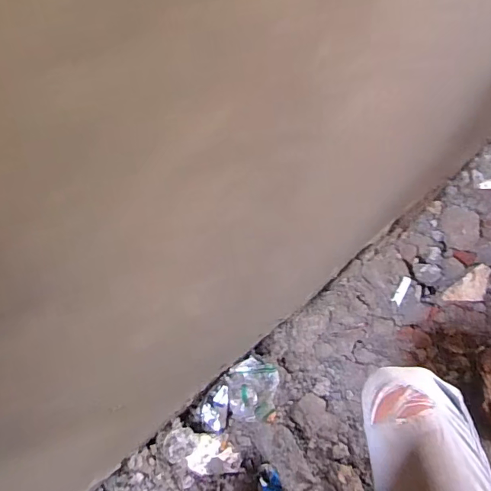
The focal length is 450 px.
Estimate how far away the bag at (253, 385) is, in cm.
90.2
